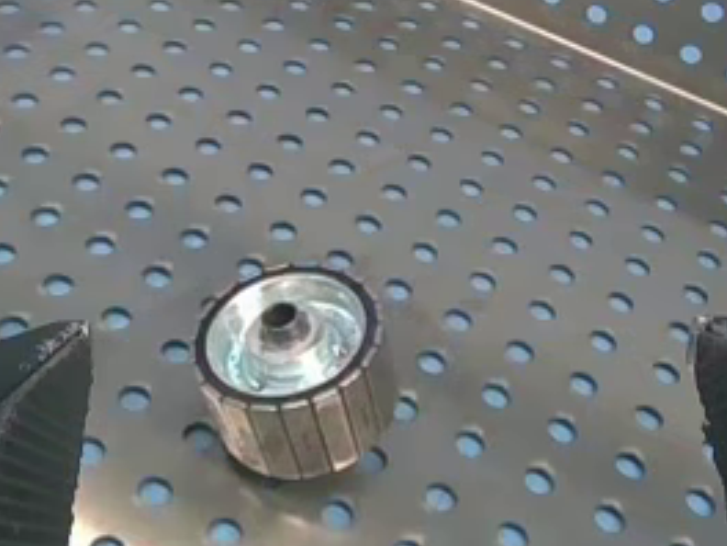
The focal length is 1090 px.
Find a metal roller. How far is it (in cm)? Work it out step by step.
Position in the image: (293, 368)
Endpoints: (273, 272), (318, 476)
Size in pixels = sqrt((318 - 273)**2 + (476 - 272)**2) = 209 px
Real size ~ 4.1 cm
Distance = focal length * real size / size in pixels = 1090 * 4.1 / 209 = 21.4 cm
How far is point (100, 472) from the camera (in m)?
0.212
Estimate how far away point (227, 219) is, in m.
0.269
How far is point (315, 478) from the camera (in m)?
0.219
